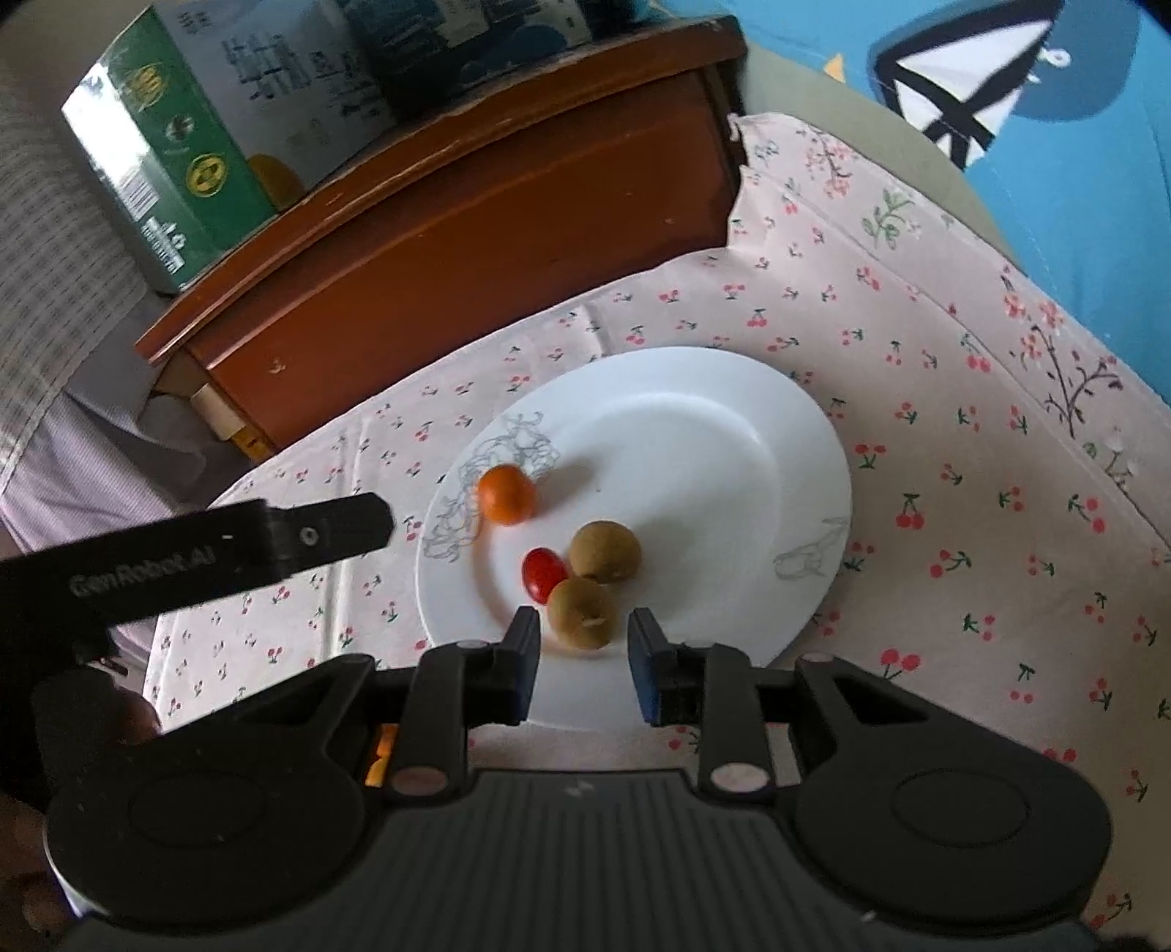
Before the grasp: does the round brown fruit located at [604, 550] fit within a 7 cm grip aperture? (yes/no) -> yes
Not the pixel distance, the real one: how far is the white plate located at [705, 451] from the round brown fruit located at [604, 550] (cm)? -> That's roughly 7.6 cm.
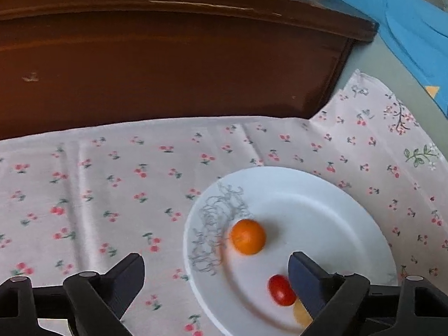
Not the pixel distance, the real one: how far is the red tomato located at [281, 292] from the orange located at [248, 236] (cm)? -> That's roughly 5.3 cm.
